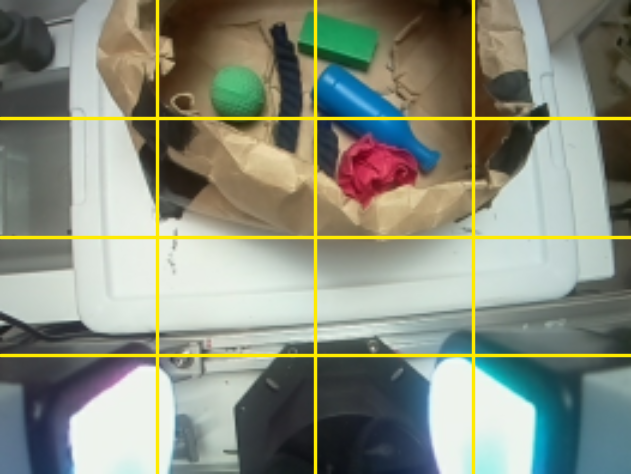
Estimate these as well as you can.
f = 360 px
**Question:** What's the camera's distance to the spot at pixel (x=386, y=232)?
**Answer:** 7.6 inches.

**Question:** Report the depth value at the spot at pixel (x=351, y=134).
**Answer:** 11.4 inches.

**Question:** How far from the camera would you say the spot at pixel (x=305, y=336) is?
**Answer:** 12.1 inches.

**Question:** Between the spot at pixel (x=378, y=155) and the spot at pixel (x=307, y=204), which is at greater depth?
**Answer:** The spot at pixel (x=378, y=155).

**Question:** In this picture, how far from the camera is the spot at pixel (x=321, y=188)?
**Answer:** 7.1 inches.

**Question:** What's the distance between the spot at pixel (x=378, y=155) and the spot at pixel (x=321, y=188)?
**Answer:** 4.0 inches.

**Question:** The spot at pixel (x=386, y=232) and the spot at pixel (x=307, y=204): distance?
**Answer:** 1.8 inches.

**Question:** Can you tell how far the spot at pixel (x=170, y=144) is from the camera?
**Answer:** 7.5 inches.

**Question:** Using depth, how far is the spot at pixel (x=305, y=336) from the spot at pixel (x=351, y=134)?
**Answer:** 6.9 inches.

